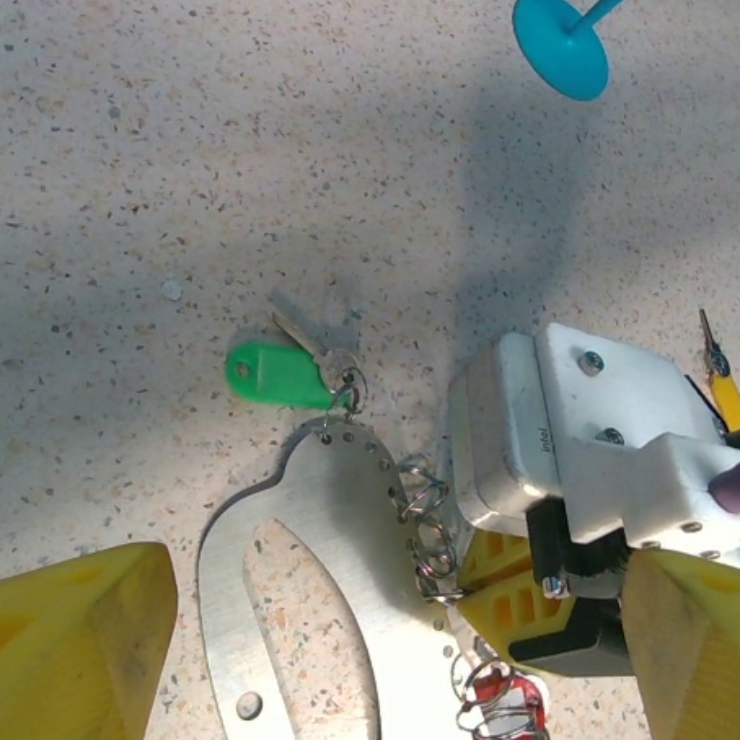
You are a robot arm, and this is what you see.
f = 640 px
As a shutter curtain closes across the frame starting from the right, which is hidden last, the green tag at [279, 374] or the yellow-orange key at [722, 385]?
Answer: the green tag
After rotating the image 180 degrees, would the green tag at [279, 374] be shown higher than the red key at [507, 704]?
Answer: no
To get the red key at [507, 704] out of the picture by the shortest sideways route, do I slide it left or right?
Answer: right
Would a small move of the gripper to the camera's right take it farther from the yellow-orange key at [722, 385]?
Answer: no
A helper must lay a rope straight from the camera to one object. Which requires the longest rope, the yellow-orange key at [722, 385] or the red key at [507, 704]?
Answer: the yellow-orange key
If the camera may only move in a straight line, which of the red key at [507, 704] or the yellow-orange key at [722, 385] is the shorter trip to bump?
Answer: the red key
